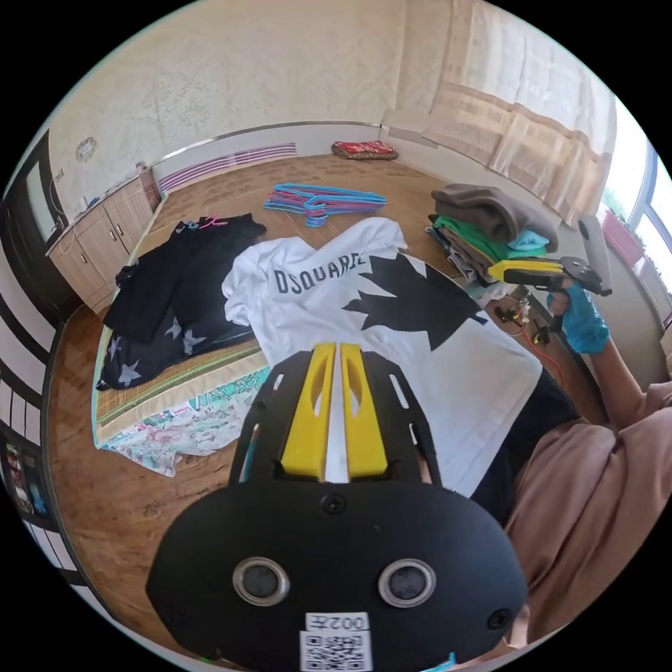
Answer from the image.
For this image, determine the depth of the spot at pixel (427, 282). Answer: 44.4 cm
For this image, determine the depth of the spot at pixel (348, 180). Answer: 99.8 cm
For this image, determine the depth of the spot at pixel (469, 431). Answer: 21.5 cm
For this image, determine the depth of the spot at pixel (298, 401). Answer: 8.3 cm
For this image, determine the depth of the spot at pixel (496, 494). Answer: 15.1 cm
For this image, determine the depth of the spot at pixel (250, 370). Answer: 35.1 cm
